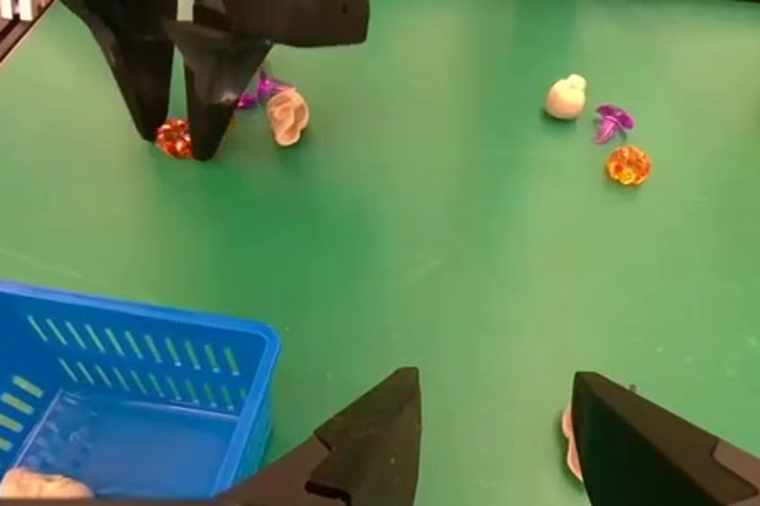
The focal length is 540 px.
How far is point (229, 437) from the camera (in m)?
0.205
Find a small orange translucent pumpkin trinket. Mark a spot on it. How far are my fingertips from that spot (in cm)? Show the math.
Where the fingertips would meet: at (501, 393), depth: about 10.9 cm
Small orange translucent pumpkin trinket: at (629, 165), depth: about 29.7 cm
Ahead = object depth - fingertip depth = 29.7 - 10.9 = 18.8 cm
Right of the fingertips: about 8.9 cm
Down from the fingertips: about -9.4 cm
Distance = sqrt(ahead^2 + right^2 + down^2) = sqrt(18.8^2 + 8.9^2 + (-9.4)^2) = 22.8 cm
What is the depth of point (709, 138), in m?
0.327
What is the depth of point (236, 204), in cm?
27.4
